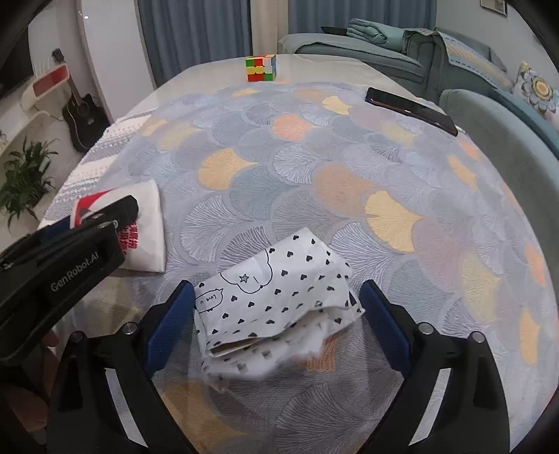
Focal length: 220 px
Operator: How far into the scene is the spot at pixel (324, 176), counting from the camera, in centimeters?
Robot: 17.2 cm
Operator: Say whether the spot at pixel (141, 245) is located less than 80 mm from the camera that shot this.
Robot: No
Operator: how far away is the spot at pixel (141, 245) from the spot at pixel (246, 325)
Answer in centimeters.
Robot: 8.2 cm
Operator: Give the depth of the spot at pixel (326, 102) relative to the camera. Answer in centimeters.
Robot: 26.1 cm
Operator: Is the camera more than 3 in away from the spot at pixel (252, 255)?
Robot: Yes
